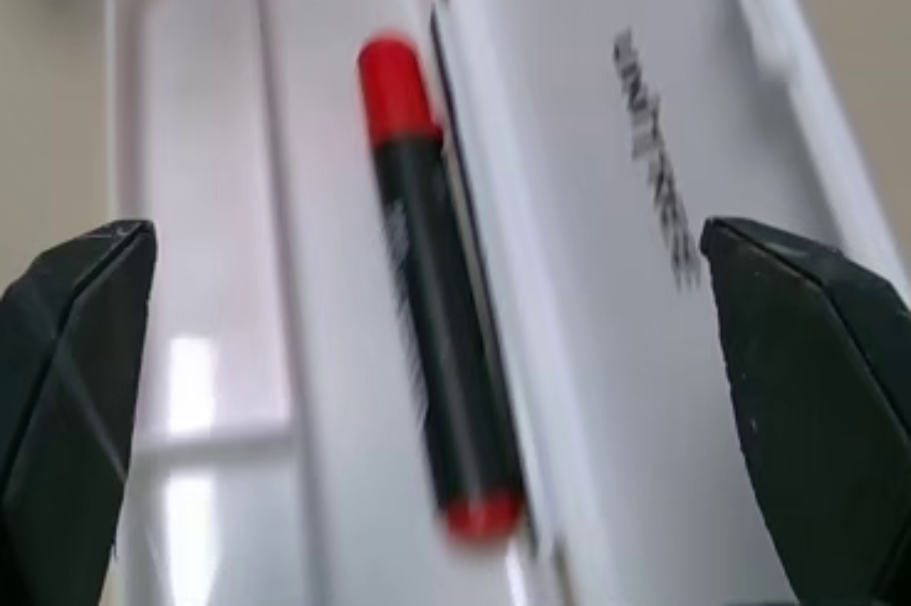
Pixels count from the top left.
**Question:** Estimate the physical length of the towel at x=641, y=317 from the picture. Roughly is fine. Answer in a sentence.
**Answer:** I can't spot any towel.

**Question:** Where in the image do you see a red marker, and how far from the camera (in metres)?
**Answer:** x=434, y=275, 0.21m

